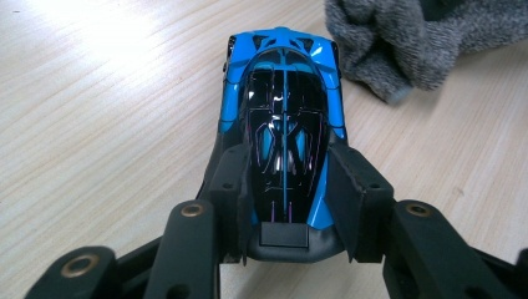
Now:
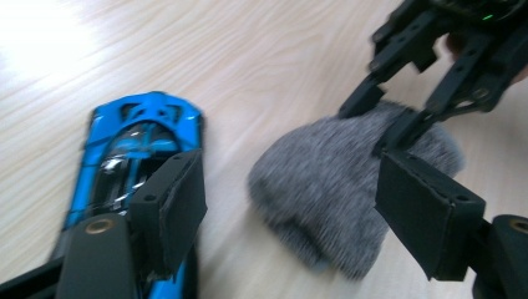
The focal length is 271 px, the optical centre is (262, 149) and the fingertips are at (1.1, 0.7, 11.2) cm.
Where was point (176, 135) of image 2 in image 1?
[310, 61]
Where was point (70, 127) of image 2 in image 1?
[201, 62]
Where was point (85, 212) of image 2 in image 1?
[238, 118]
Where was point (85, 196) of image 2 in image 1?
[234, 106]
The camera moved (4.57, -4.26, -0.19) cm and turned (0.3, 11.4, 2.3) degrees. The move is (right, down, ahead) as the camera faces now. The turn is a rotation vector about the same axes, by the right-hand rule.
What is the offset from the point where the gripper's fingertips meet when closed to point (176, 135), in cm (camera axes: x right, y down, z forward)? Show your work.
Match in image 1: (310, 61)
Lens distortion: small
Without the rotation = (310, 61) rotated by (-0.3, -11.4, -2.3) degrees = (252, 63)
Disparity in x = 252 - 176 = 76 px
Pixels from centre = 252 - 262 = -10 px
Depth = (focal length · move right - pixels from centre · move ahead) / disparity = (271 · 4.57 - (-10) · (-0.19)) / 76 = (1238.47 - 1.9) / 76 = 1236.57 / 76 = 16.3 cm
Right of the camera = (x - centre x) · depth / focal length = (176 - 262) · 16.3 / 271 = -5.2 cm
Down from the camera = (y - centre y) · depth / focal length = (135 - 149) · 16.3 / 271 = -0.8 cm
From the fingertips = (right, down, depth) - fingertips = (-5.2, -0.8, 16.3) - (1.1, 0.7, 11.2) = (-6.3, -1.5, 5.1) cm
Would the fingertips close on that exact spot? no
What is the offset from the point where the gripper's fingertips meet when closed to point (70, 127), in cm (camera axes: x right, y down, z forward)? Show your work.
Match in image 1: (201, 62)
Lens distortion: small
Without the rotation = (201, 62) rotated by (-0.3, -11.4, -2.3) degrees = (137, 61)
Disparity in x = 137 - 70 = 67 px
Pixels from centre = 137 - 262 = -125 px
Depth = (focal length · move right - pixels from centre · move ahead) / disparity = (271 · 4.57 - (-125) · (-0.19)) / 67 = (1238.47 - 23.75) / 67 = 1214.72 / 67 = 18.1 cm
Right of the camera ≈ -13.0 cm
Down from the camera ≈ -1.5 cm
From the fingertips = (right, down, depth) - fingertips = (-13.0, -1.5, 18.1) - (1.1, 0.7, 11.2) = (-14.1, -2.2, 6.9) cm
Would the fingertips close on that exact spot? no
